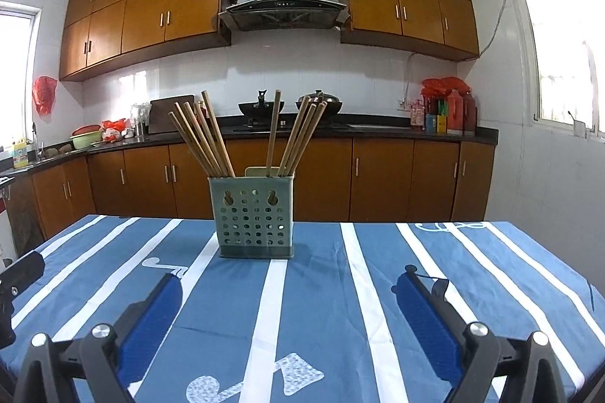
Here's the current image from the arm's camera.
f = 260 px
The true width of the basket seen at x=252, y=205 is 12 centimetres.
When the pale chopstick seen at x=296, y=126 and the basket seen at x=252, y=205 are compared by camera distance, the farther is the basket.
